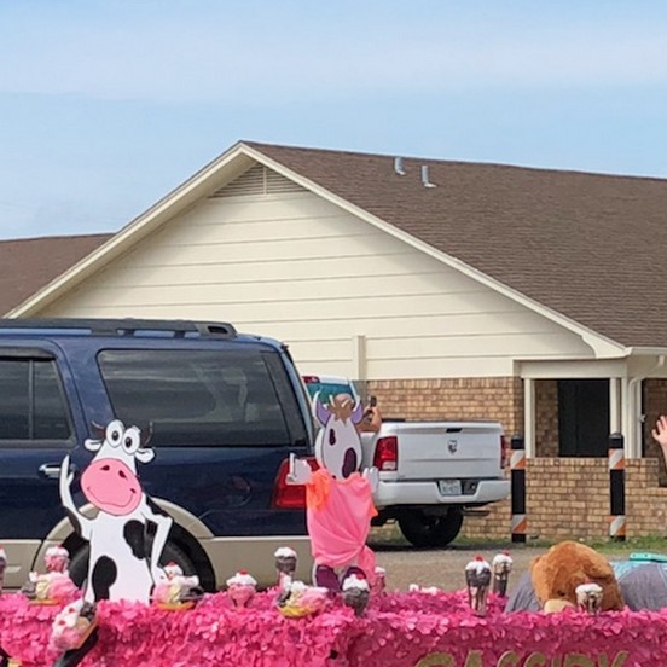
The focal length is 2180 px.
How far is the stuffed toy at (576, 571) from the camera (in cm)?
805.5
